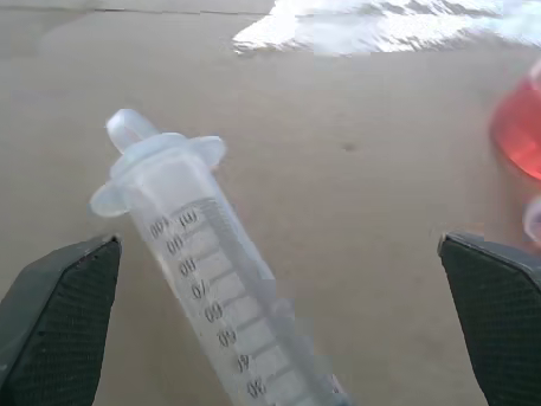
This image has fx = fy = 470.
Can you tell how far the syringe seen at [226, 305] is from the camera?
137 mm
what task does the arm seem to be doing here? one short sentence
It seems to be moving in to pick up a clear plastic syringe.
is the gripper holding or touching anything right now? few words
Nothing, the jaws are open.
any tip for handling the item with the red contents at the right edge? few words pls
Keep it upright and avoid bumping it.
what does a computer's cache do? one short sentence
It keeps frequently used data close at hand so it can be accessed faster.
